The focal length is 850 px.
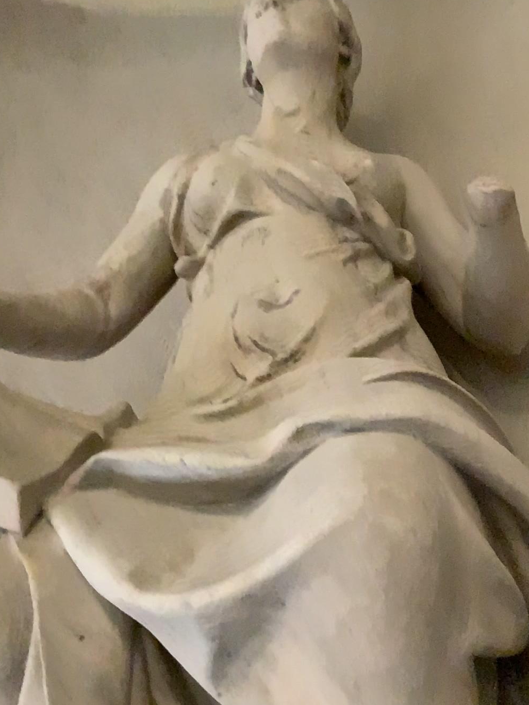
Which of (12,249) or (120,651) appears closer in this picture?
(120,651)

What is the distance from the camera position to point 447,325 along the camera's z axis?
2388 mm

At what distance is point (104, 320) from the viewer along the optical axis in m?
2.23

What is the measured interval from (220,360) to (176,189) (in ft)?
2.21

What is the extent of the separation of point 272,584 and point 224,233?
1.28 metres

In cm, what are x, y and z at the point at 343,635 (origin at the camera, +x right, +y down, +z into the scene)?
(10, 34, 102)

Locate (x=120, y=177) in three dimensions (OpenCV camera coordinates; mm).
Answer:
(-533, -649, 3203)

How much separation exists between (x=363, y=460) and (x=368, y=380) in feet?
1.22

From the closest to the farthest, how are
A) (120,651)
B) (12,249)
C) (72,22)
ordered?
(120,651), (12,249), (72,22)

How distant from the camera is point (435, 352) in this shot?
8.05ft

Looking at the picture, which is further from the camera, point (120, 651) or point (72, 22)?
point (72, 22)

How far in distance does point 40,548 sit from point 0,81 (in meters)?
2.47

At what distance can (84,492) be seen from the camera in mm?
1412

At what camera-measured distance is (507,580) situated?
123cm

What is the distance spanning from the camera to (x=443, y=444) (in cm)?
122

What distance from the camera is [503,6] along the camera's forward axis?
9.96ft

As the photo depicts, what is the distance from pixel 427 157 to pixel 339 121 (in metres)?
0.37

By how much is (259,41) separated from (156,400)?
3.98ft

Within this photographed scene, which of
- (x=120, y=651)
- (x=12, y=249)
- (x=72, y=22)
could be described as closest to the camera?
(x=120, y=651)

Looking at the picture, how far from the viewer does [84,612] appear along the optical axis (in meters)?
1.23

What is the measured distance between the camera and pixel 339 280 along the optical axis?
6.44ft

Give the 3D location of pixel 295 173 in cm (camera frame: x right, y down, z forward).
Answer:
(8, -45, 215)
